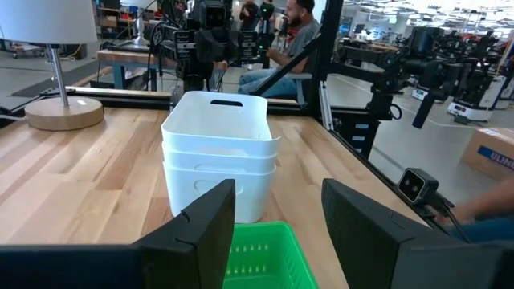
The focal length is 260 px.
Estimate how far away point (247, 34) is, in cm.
52.8
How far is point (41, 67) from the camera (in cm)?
374.1
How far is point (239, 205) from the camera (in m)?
0.324
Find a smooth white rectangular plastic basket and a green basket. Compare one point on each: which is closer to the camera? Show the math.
Smooth white rectangular plastic basket: at (185, 160), depth ≈ 28.8 cm
Green basket: at (268, 265), depth ≈ 25.7 cm
Depths: 25.7 < 28.8
Answer: green basket
